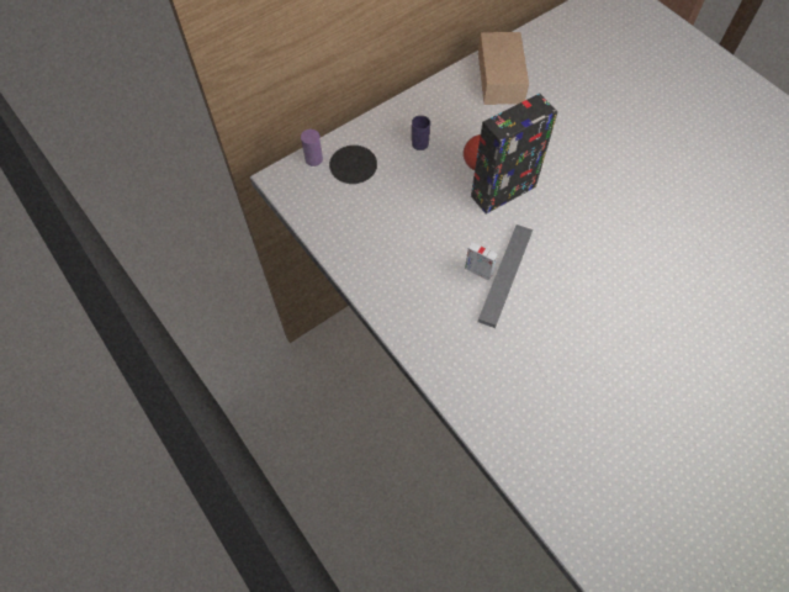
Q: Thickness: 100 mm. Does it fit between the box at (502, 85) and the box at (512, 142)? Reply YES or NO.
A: YES
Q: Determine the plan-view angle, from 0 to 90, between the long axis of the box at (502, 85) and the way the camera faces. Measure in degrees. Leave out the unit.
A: 1
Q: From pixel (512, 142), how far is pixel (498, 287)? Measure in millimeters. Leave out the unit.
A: 234
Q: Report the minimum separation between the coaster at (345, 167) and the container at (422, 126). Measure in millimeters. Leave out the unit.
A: 73
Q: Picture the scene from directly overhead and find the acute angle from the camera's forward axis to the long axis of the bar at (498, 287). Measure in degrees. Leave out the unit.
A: 23
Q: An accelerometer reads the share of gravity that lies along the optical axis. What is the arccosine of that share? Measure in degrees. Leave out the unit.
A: 28
